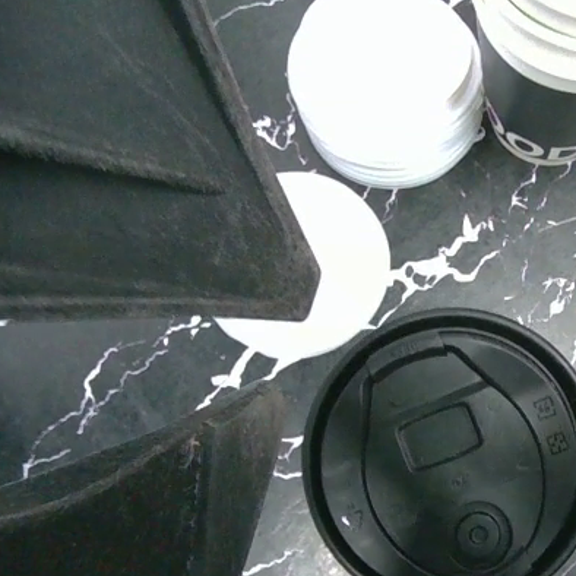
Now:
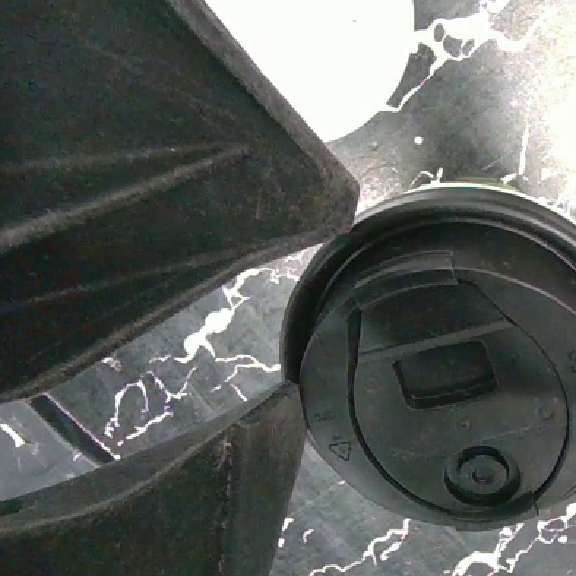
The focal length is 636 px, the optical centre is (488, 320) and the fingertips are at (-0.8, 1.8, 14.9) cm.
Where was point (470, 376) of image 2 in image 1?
[459, 438]
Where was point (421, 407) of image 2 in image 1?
[421, 469]
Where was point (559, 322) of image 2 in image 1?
[524, 377]
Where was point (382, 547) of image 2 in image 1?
out of view
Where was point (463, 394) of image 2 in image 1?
[454, 456]
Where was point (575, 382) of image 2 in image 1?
[543, 429]
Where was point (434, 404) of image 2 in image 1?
[432, 465]
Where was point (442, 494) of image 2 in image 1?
[443, 560]
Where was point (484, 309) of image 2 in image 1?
[467, 372]
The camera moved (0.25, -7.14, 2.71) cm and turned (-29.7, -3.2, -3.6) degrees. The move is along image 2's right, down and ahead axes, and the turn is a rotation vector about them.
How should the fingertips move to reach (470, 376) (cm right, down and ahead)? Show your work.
In image 1: (459, 438)
Lens distortion: small
With the camera's turn undone = (459, 438) rotated by (29.7, 3.2, 3.6) degrees = (498, 98)
Shift in y = 98 - 376 = -278 px
Pixels from centre = 98 - 320 = -222 px
Depth = (focal length × move down - pixels from centre × move ahead) / shift = (636 × (-7.14) - (-222) × 2.71) / (-278) = (-4541.04 - (-601.62)) / (-278) = -3939.42 / (-278) = 14.2 cm
Right of the camera = (x - centre x) × depth / focal length = (470 - 488) × 14.2 / 636 = -0.4 cm
Down from the camera = (y - centre y) × depth / focal length = (376 - 320) × 14.2 / 636 = 1.3 cm
From the fingertips = (right, down, depth) - fingertips = (-0.4, 1.3, 14.2) - (-0.8, 1.8, 14.9) = (0.4, -0.5, -0.7) cm
Would the fingertips close on that exact spot? yes
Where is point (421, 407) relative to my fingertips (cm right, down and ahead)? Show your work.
In image 1: (421, 469)
Lens distortion: small
With the camera's turn undone = (421, 469) rotated by (29.7, 3.2, 3.6) degrees = (458, 128)
Shift in y = 128 - 407 = -279 px
Pixels from centre = 128 - 320 = -192 px
Depth = (focal length × move down - pixels from centre × move ahead) / shift = (636 × (-7.14) - (-192) × 2.71) / (-279) = (-4541.04 - (-520.32)) / (-279) = -4020.72 / (-279) = 14.4 cm
Right of the camera = (x - centre x) × depth / focal length = (421 - 488) × 14.4 / 636 = -1.5 cm
Down from the camera = (y - centre y) × depth / focal length = (407 - 320) × 14.4 / 636 = 2.0 cm
From the fingertips = (right, down, depth) - fingertips = (-1.5, 2.0, 14.4) - (-0.8, 1.8, 14.9) = (-0.7, 0.2, -0.5) cm
Would the fingertips close on that exact spot? yes
